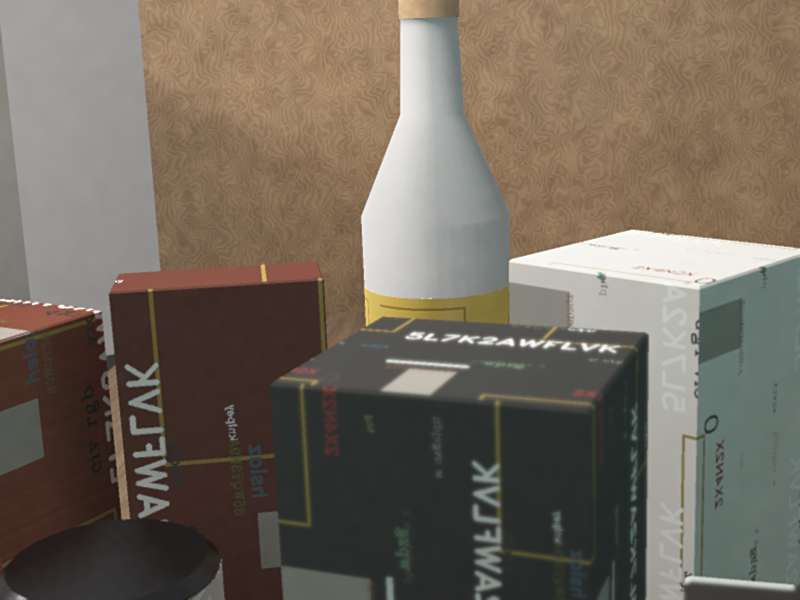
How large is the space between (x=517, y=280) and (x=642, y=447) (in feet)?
0.434

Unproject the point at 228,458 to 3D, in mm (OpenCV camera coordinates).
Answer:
(-72, 66, 493)

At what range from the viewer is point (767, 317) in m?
0.402

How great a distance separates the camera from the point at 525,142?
115.0 cm

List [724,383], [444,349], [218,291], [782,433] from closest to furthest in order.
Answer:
[444,349] → [724,383] → [782,433] → [218,291]

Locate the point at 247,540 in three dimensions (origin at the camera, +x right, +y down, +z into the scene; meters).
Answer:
(-0.065, 0.102, 0.502)

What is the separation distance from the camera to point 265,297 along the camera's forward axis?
1.575 feet

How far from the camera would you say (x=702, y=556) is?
1.290ft

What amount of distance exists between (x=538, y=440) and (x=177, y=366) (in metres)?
0.263

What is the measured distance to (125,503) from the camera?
729 millimetres

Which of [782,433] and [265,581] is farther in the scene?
[265,581]

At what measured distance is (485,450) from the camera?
25.2cm

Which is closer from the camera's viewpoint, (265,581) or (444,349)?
(444,349)

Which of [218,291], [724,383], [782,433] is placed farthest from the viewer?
[218,291]

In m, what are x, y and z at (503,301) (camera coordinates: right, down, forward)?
(0.052, 0.001, 0.596)

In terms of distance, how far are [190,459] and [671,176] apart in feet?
2.507

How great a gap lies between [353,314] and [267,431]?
70.2cm

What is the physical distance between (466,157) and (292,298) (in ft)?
0.470

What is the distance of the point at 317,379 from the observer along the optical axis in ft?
0.884

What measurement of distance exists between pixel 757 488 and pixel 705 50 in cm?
78.0

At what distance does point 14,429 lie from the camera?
1.545ft

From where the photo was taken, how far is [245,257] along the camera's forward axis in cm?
120.3
